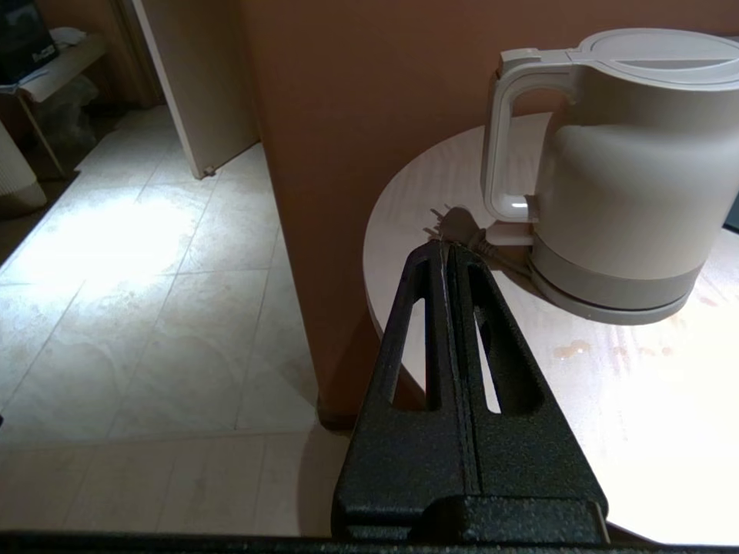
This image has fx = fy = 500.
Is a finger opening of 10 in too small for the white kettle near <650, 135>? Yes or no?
no
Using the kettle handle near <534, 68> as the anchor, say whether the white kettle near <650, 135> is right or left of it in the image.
right
